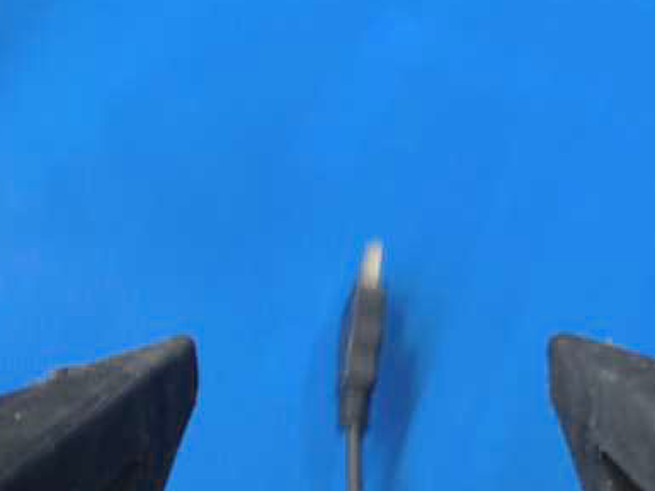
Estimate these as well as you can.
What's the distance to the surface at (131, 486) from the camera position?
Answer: 0.133 meters
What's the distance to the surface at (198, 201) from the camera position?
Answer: 0.296 meters
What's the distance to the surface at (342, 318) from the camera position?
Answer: 0.271 meters
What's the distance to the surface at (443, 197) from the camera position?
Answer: 0.299 meters
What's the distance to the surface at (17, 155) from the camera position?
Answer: 0.305 meters
